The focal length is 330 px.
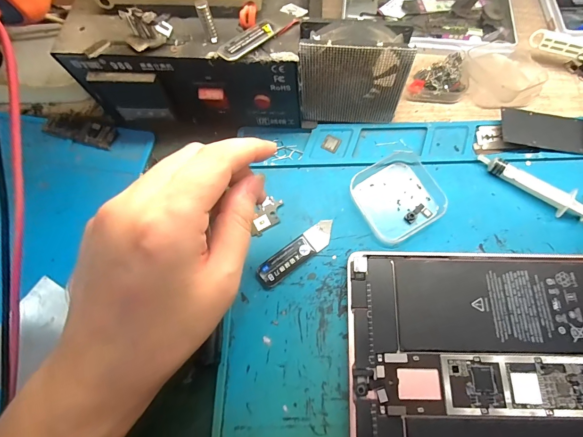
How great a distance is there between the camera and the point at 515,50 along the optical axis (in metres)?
0.29

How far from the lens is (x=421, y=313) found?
0.752 feet

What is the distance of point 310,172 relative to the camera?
0.28 m

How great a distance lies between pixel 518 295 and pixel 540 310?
0.054 feet

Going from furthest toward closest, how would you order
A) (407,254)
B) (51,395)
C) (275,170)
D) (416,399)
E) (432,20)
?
(432,20), (275,170), (407,254), (416,399), (51,395)

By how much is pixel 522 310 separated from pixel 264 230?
19.7 centimetres

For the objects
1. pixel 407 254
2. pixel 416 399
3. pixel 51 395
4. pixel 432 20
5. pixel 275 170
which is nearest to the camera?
pixel 51 395

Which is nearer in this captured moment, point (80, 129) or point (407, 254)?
point (407, 254)

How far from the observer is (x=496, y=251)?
0.780ft

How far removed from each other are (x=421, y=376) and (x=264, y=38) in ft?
0.82

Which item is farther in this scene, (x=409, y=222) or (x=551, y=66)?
(x=551, y=66)

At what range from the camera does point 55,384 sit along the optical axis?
155mm

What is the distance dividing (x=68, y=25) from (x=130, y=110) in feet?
0.21

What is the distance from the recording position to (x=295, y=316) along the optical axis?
24.0cm

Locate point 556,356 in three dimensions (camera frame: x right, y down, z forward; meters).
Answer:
(0.179, 0.093, 0.209)

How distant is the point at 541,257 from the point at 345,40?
0.701 ft

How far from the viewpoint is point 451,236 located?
0.811 ft

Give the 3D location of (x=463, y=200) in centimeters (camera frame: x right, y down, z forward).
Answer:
(14.2, -1.5, 25.4)

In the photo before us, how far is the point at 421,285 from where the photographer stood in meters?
0.23

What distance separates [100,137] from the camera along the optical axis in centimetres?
29.8

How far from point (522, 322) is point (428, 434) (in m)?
0.10

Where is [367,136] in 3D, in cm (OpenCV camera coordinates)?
(6.9, -7.4, 28.2)
